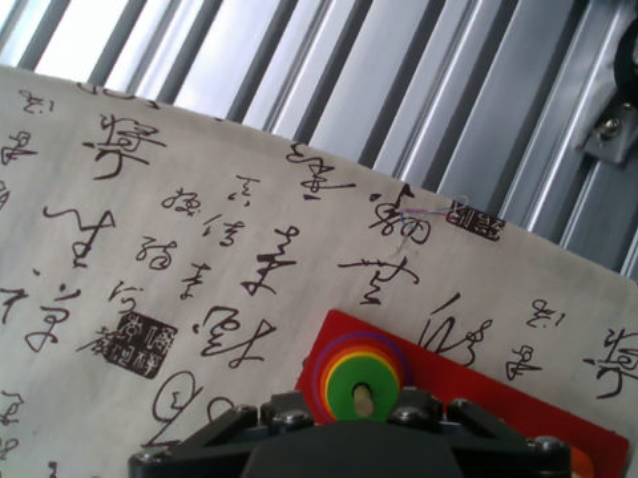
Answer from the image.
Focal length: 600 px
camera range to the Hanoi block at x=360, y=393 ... 279 millimetres
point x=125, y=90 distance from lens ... 352 millimetres
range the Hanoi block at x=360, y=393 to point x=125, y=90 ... 216 millimetres
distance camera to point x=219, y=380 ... 333 millimetres
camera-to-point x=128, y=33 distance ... 356 millimetres
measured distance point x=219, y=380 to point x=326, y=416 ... 64 millimetres
